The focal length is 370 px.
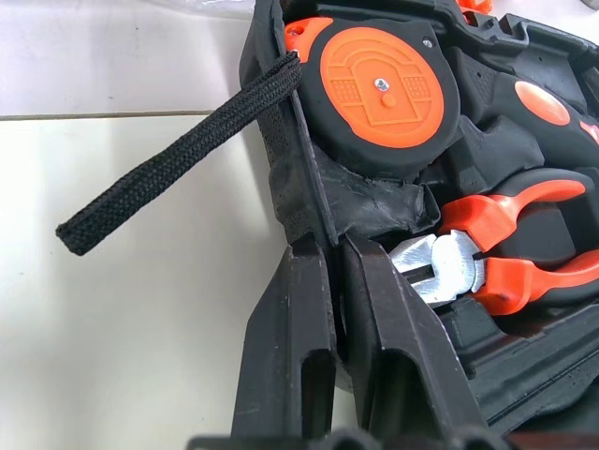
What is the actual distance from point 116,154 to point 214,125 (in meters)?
0.069

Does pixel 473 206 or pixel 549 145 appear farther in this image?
pixel 549 145

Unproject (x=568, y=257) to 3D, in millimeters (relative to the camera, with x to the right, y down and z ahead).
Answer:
(97, 12, 133)

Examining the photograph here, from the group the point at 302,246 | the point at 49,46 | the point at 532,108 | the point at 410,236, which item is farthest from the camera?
the point at 532,108

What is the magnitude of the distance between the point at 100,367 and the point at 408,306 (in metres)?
0.093

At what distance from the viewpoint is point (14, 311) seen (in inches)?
4.12

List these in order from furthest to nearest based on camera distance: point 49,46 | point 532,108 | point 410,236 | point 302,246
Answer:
point 532,108, point 49,46, point 410,236, point 302,246

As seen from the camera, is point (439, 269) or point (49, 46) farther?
point (49, 46)

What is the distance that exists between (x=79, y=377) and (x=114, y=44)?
12.3 centimetres

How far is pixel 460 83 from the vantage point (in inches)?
5.39

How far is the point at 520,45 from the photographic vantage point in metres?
0.161

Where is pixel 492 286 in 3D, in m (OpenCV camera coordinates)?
(0.058, 0.018, 0.110)

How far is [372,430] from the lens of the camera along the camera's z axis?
0.068 m

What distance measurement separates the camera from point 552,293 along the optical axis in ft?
0.387

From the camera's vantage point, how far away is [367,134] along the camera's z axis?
0.106 m

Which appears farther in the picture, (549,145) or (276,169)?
(549,145)

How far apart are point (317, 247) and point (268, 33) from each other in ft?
0.213

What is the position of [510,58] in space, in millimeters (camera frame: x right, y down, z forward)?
(94, -75, 164)

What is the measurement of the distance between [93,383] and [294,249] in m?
0.073

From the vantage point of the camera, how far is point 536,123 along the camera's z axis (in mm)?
146

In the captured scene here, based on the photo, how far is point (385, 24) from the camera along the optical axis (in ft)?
0.406

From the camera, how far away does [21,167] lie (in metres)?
0.117

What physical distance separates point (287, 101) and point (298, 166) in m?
0.019
